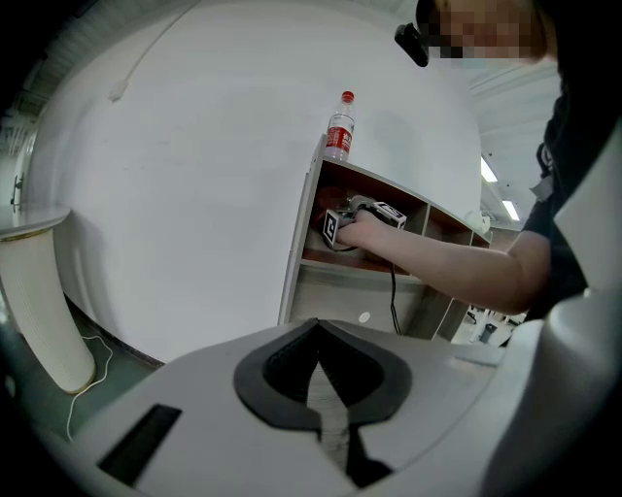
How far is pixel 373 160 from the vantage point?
0.41m

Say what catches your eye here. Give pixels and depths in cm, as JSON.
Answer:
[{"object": "shelf", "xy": [358, 177], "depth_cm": 31.0}]

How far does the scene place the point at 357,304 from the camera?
50.0 centimetres

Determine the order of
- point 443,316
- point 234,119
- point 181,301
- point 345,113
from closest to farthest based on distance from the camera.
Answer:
point 345,113
point 234,119
point 181,301
point 443,316

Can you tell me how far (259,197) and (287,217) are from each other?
0.312 feet

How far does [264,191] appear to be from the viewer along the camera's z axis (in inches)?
14.96

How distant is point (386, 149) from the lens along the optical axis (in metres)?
0.41

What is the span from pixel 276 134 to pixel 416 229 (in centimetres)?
48.0

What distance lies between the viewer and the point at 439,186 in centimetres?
46.7

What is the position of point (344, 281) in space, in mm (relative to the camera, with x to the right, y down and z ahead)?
(104, 113, 469)

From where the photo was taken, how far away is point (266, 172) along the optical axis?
0.37 metres

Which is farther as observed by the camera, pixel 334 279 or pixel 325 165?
pixel 334 279

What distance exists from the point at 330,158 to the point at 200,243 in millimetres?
422

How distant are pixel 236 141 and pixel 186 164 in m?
0.17

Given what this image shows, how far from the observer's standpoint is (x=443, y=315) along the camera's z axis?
0.45 metres

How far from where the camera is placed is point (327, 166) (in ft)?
0.96

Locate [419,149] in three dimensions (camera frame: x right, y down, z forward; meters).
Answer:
(0.403, -0.373, 0.422)
